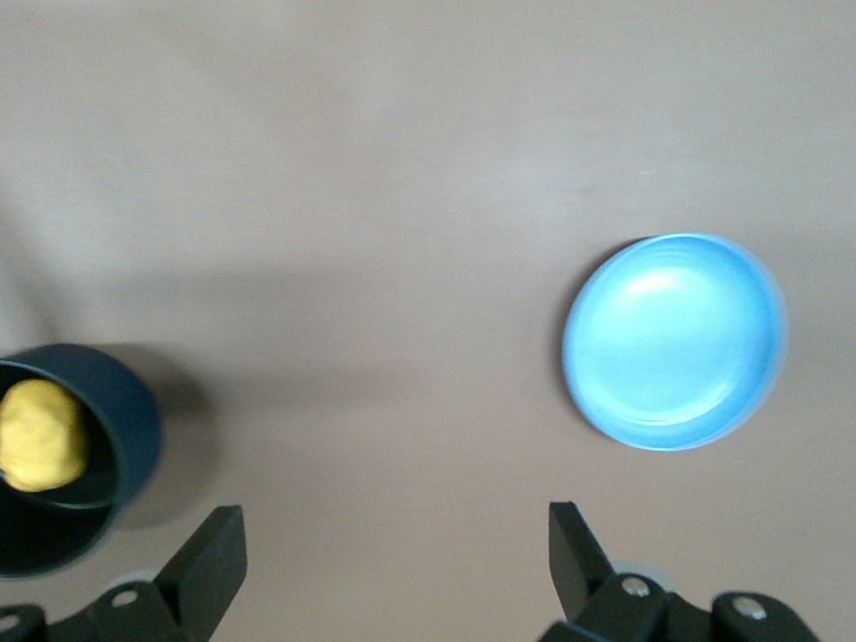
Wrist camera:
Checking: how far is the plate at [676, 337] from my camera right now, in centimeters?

The distance from the camera to the plate at [676, 337] is 47.4 centimeters.

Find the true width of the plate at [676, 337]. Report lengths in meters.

In reality, the plate at [676, 337] is 0.202 meters wide.

